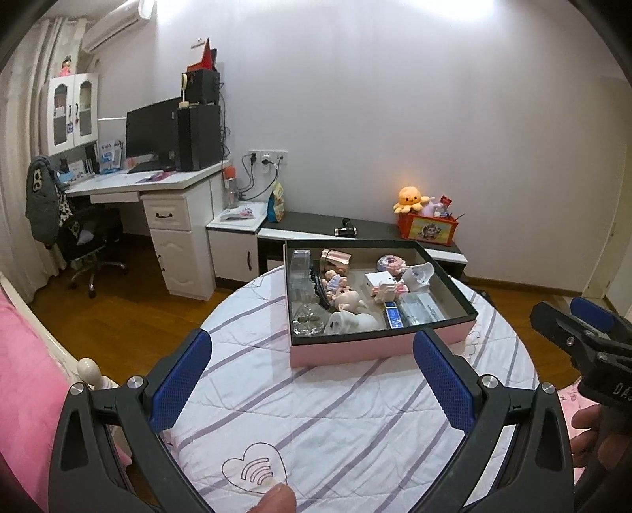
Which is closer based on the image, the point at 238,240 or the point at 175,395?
the point at 175,395

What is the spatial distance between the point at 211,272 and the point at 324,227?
72.6 centimetres

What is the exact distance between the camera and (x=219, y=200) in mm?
1361

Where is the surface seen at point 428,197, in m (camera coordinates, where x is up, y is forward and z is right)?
(0.397, 1.376, 0.751)

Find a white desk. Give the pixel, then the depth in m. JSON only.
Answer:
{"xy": [158, 186], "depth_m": 0.981}

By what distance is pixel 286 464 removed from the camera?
17.7cm

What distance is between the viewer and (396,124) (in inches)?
46.63

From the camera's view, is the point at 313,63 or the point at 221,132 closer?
the point at 313,63

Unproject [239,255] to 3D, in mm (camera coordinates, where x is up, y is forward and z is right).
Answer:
(24, 1322, -394)

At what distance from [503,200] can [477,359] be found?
1581 mm

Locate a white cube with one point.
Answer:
(380,278)

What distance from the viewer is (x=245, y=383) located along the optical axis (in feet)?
0.848

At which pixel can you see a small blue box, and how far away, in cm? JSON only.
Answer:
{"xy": [393, 316], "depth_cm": 34.9}

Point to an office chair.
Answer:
[91, 237]

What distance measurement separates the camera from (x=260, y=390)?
25.3 centimetres

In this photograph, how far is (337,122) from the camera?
1230mm

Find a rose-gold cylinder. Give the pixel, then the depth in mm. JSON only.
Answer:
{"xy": [336, 259], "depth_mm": 433}

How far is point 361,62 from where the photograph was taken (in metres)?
1.015

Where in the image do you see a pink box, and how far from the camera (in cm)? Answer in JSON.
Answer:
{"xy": [375, 347], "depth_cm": 28.8}

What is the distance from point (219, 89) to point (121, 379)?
5.588ft

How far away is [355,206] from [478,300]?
115.5 cm

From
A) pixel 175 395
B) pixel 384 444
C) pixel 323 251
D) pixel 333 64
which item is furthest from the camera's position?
pixel 333 64

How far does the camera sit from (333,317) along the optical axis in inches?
12.11
